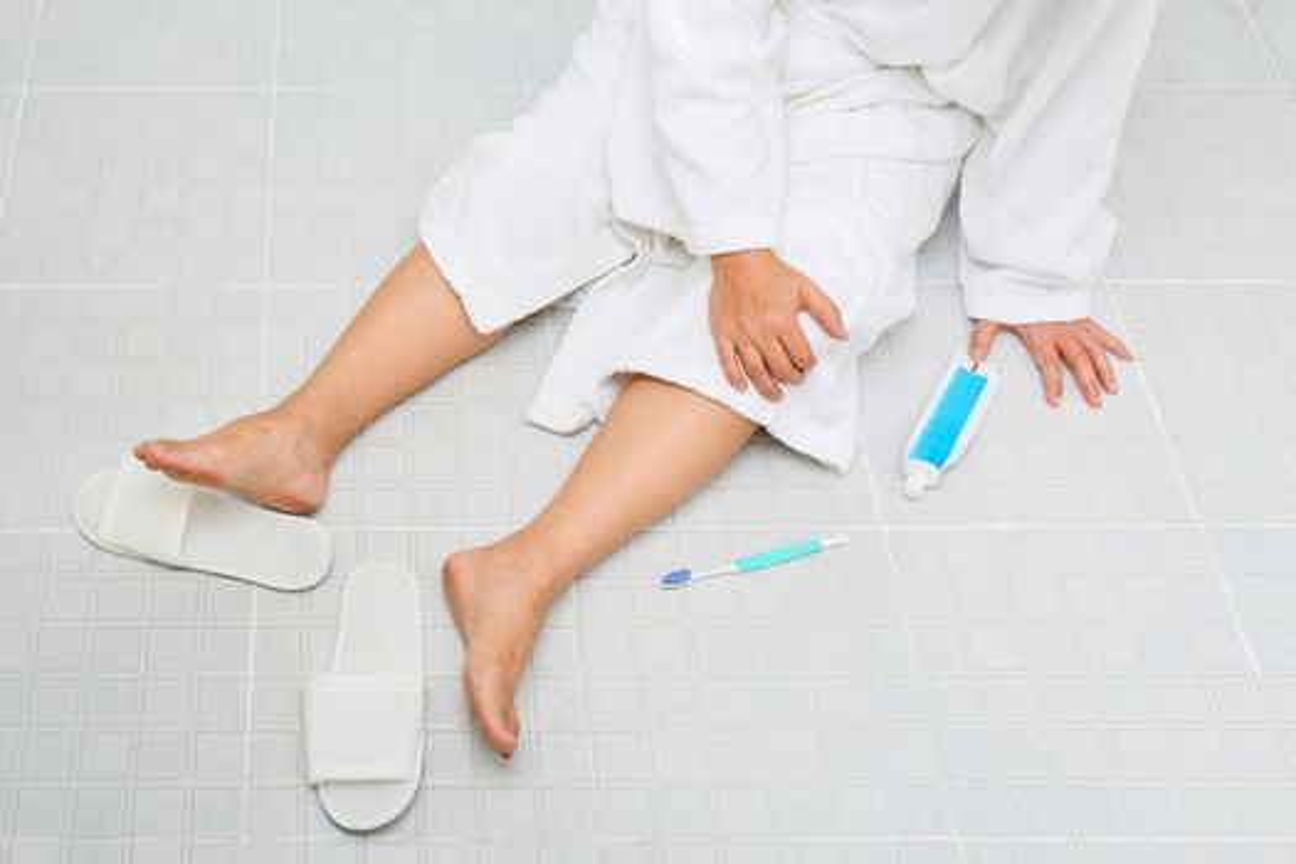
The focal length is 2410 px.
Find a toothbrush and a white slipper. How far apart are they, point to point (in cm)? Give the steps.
Toothbrush: pixel (754, 561), depth ≈ 241.2 cm
White slipper: pixel (369, 704), depth ≈ 225.4 cm
Difference across the image ≈ 38.7 cm
Depth difference = 241.2 - 225.4 = 15.8 cm
Total distance = √(difference across the image² + depth difference²) = √(38.7² + 15.8²) = 41.8 cm
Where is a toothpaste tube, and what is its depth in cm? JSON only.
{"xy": [949, 423], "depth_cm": 252.3}
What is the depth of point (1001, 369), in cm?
261.4
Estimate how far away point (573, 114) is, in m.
2.55
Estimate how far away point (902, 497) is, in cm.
249.0
